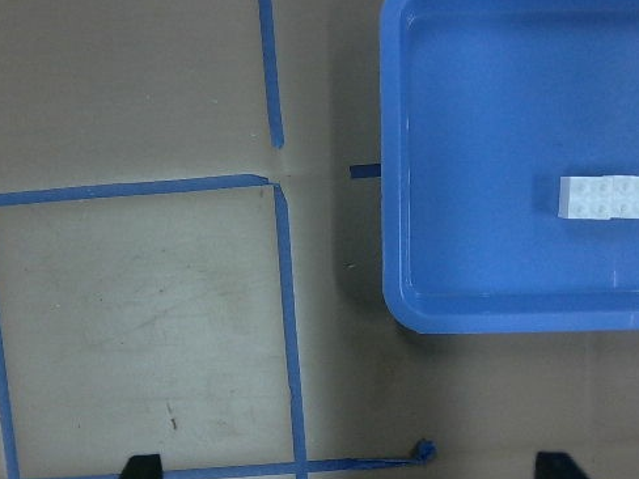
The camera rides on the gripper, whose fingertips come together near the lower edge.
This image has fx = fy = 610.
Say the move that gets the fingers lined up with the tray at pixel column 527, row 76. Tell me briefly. Roughly 155 mm right and 149 mm up.
